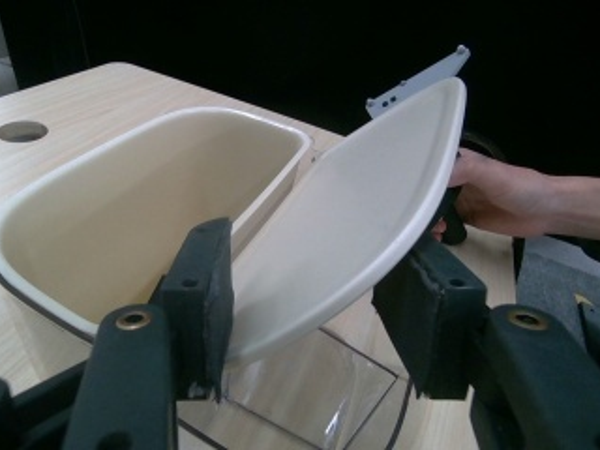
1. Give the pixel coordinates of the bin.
(149, 201)
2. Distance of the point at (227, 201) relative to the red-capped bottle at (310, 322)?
red-capped bottle not visible
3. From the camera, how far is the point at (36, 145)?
about 40.8 cm
